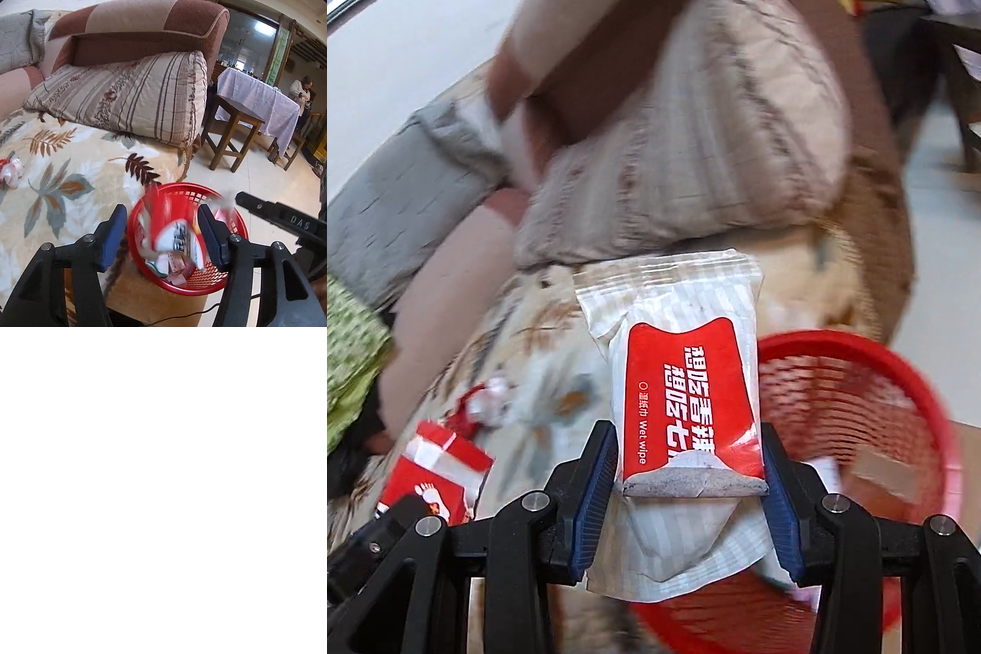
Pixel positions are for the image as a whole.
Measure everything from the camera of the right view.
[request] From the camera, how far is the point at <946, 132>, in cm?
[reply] 89.9
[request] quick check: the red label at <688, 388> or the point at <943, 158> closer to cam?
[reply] red label at <688, 388>
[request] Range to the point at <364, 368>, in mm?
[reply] 704
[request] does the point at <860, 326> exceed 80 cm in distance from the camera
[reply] no
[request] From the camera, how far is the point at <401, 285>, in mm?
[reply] 823
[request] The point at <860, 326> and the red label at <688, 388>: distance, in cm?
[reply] 31.8
